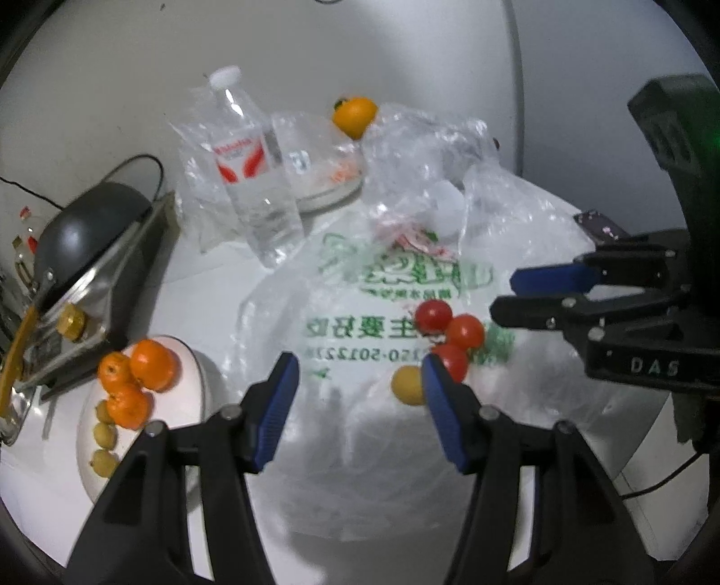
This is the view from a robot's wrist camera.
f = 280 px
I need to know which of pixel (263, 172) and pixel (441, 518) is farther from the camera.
Pixel (263, 172)

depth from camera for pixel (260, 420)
Around 2.8 inches

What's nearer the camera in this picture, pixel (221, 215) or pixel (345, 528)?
Pixel (345, 528)

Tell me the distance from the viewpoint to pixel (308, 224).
Around 14.5 inches

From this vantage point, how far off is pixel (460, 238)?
Around 9.1 inches

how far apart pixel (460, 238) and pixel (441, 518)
Around 8.5 inches

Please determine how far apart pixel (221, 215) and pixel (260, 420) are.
Around 13.9 inches

